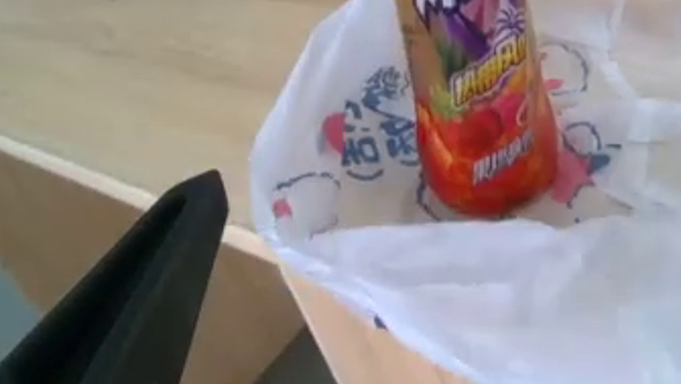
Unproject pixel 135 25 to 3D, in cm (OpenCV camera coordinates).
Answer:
(-16.8, -13.9, 59.8)

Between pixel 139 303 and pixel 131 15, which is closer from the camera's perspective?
pixel 139 303

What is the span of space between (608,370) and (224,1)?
0.501 meters

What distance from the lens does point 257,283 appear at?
137.8 centimetres

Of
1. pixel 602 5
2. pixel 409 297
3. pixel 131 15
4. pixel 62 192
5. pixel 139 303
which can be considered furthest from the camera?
pixel 62 192

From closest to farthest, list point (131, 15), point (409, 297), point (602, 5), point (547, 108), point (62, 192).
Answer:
point (409, 297) → point (547, 108) → point (602, 5) → point (131, 15) → point (62, 192)

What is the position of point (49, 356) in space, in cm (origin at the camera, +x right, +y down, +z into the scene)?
(-3.4, 2.0, 8.5)

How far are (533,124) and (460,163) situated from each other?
1.34 inches

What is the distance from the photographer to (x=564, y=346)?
0.552 feet

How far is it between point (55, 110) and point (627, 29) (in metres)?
0.390

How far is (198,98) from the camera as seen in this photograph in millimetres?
466

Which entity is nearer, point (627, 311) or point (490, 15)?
point (627, 311)

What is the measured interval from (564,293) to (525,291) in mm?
12

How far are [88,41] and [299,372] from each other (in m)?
0.974

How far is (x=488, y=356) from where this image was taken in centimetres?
18.6

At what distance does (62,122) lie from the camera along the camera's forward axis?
0.489 metres

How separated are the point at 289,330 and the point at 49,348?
4.656 ft

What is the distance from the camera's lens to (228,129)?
42.4cm

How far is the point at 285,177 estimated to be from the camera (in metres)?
0.273

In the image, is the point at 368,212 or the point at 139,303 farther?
the point at 368,212

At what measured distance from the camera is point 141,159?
1.383 feet

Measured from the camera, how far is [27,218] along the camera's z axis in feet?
3.360

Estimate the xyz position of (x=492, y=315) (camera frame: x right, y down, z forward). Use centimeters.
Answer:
(4.4, 3.6, 18.6)
